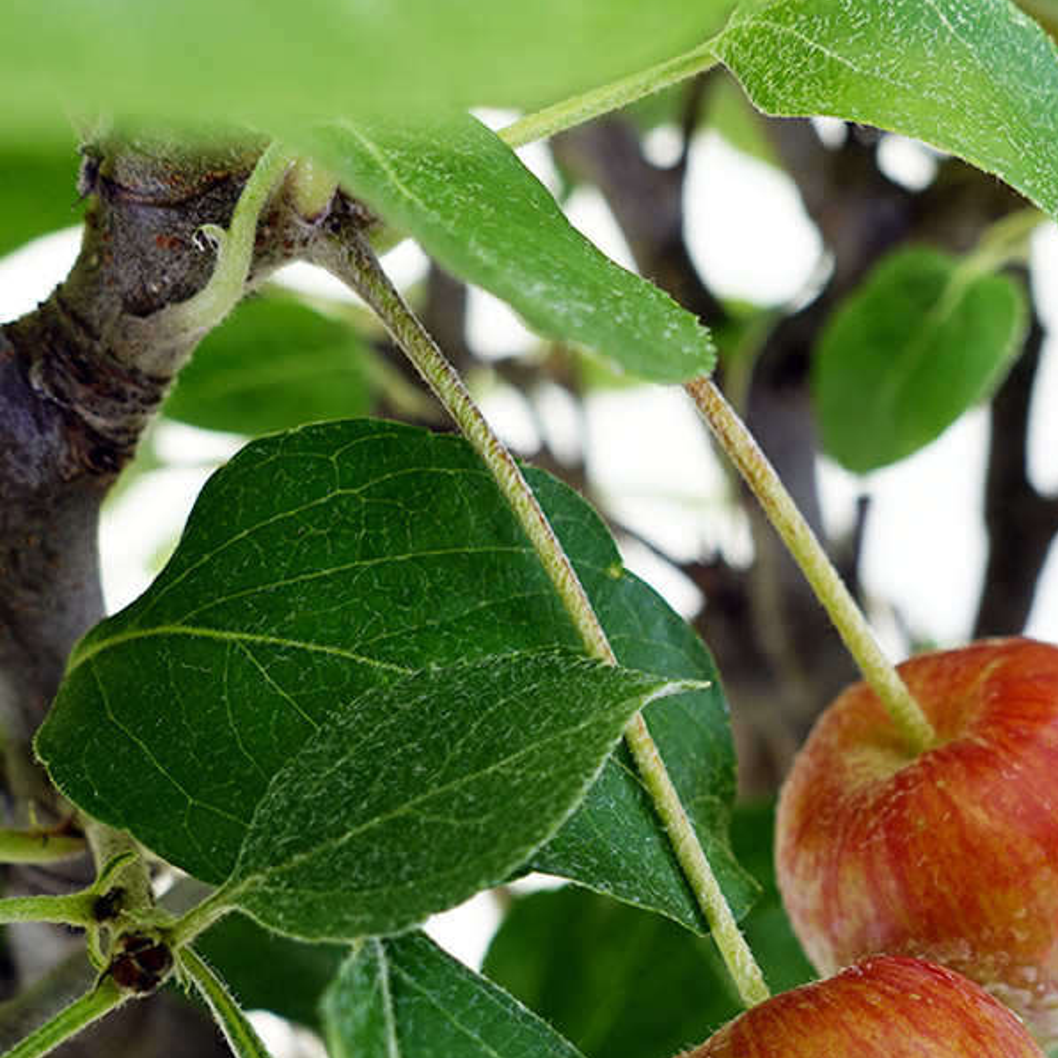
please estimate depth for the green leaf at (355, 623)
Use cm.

13.2 centimeters.

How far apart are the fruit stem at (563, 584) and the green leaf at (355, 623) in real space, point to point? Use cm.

1.2 centimeters.

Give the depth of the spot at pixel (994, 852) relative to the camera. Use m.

0.142 meters.

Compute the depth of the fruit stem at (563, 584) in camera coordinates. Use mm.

128 millimeters.

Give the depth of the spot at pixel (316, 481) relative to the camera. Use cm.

13.6 centimeters.

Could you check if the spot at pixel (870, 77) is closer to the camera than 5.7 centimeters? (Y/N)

N.

